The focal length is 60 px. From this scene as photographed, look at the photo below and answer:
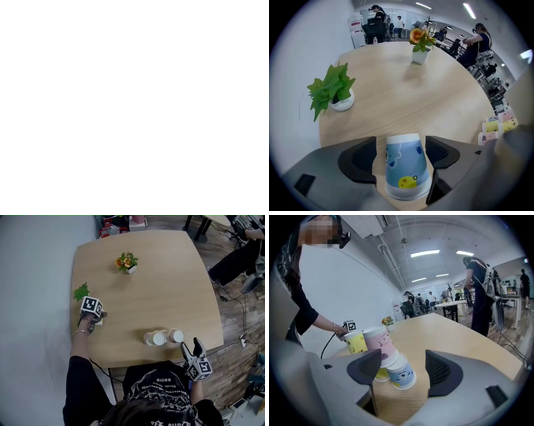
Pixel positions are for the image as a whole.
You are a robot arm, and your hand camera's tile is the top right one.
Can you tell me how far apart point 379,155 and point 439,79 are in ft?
1.024

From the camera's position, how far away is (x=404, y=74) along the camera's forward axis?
0.206 meters

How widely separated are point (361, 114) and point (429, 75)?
10.38 inches

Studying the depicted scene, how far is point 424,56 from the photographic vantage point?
204mm

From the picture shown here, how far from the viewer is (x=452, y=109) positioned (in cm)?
16.5

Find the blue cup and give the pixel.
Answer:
(403,165)

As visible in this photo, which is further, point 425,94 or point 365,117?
point 425,94

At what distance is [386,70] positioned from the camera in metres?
0.207

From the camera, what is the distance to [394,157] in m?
0.065

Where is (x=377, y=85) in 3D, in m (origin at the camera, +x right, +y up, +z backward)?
(-0.074, 0.062, -0.176)

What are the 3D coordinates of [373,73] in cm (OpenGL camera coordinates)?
(-10.1, 11.5, -19.7)

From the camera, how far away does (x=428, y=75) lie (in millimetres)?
221

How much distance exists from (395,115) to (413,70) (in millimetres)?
191

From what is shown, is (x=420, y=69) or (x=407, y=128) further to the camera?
(x=420, y=69)

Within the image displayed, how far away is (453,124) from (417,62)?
0.283 metres

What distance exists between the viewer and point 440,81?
21.4 centimetres

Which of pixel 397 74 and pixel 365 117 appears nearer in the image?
pixel 365 117

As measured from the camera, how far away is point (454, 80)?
0.238 m
